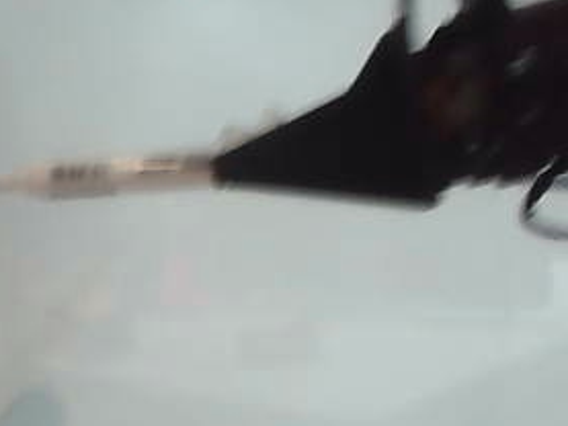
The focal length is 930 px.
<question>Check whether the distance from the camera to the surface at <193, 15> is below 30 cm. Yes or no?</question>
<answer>No</answer>
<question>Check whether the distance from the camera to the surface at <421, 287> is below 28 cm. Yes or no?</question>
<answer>No</answer>
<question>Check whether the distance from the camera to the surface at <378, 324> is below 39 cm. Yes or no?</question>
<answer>No</answer>
